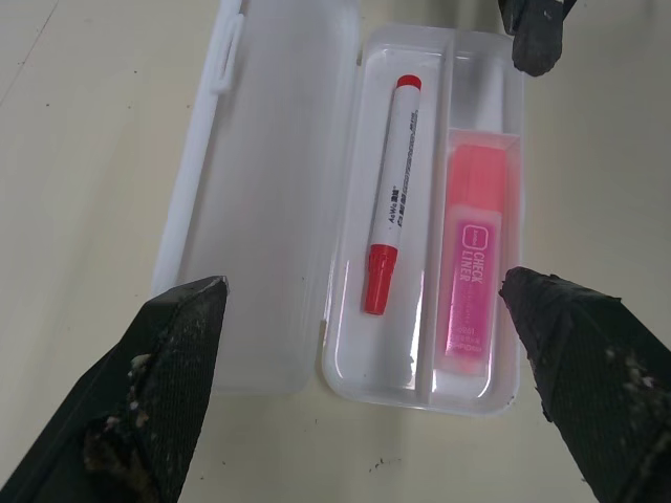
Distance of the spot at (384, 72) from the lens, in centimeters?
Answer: approximately 21.9 centimeters
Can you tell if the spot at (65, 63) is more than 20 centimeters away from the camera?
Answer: yes
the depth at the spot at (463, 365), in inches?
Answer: approximately 7.0 inches
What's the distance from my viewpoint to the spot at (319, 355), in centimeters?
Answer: approximately 18.9 centimeters
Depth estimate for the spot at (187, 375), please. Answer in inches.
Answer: approximately 3.0 inches
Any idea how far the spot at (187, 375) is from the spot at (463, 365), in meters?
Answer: approximately 0.132 meters
